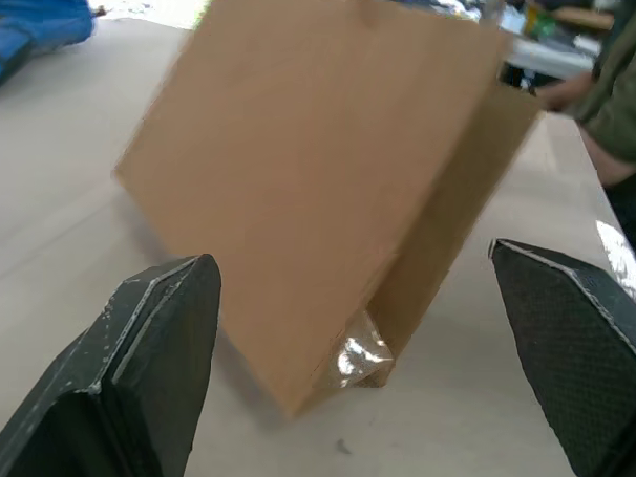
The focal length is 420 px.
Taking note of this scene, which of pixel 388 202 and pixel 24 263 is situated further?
pixel 24 263

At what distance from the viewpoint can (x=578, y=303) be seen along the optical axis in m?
0.067

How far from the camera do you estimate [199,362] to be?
81 millimetres

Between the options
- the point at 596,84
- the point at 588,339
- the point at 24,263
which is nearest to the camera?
the point at 588,339

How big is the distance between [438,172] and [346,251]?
0.042m

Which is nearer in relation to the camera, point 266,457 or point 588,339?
point 588,339

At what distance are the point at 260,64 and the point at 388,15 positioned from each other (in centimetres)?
7.1

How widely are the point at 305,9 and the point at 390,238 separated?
0.421 feet

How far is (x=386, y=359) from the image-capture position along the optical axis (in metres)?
0.178

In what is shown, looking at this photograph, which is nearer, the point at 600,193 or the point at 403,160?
the point at 403,160

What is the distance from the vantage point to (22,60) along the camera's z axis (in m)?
0.414

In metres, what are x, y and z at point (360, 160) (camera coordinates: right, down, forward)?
(0.016, -0.030, 0.162)

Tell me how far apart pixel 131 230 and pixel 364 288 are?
17.6cm

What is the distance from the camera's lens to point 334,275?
6.08 inches

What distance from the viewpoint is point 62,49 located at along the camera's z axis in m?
0.520

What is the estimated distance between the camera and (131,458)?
0.194 ft

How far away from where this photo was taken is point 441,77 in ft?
0.489

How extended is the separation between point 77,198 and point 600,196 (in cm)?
43.6

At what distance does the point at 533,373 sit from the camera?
0.281 feet

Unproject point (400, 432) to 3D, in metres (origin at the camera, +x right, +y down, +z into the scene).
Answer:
(0.035, 0.082, 0.176)

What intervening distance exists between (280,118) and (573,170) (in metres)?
0.360

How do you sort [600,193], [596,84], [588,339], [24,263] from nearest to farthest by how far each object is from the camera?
[588,339], [24,263], [600,193], [596,84]

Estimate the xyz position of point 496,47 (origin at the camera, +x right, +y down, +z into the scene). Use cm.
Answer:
(6.0, -6.4, 13.8)
